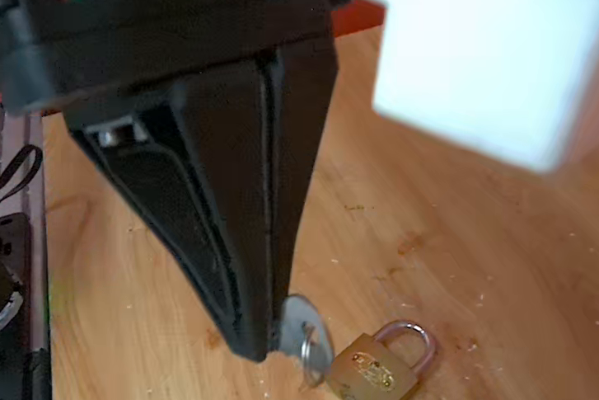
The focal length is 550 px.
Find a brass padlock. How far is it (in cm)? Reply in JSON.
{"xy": [371, 375], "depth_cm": 34.6}
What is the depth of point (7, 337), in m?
0.413
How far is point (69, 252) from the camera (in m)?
0.470
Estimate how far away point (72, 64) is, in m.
0.093
